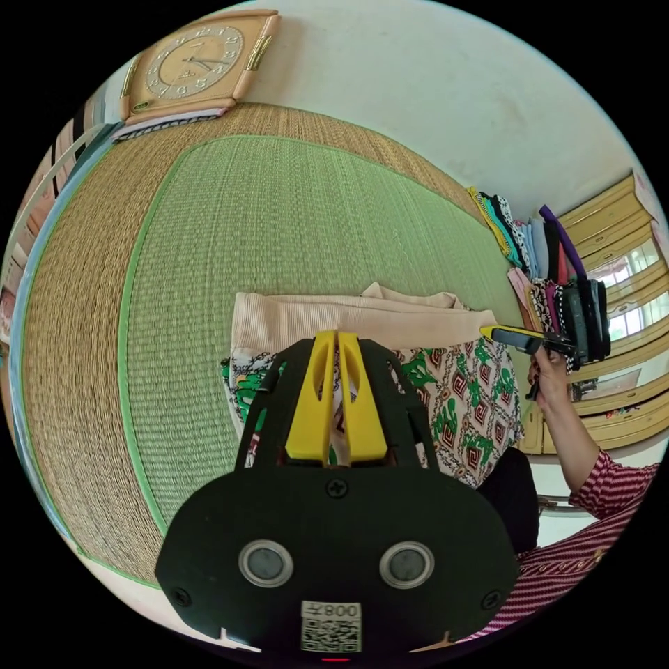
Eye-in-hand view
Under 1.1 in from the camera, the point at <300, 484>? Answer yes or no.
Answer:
No.
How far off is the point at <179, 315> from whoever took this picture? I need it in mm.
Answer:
183 mm.
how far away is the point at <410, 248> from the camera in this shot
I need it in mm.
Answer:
372 mm.
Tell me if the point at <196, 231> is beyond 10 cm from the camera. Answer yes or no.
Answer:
Yes.
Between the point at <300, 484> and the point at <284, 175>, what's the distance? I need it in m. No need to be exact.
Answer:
0.44 m.
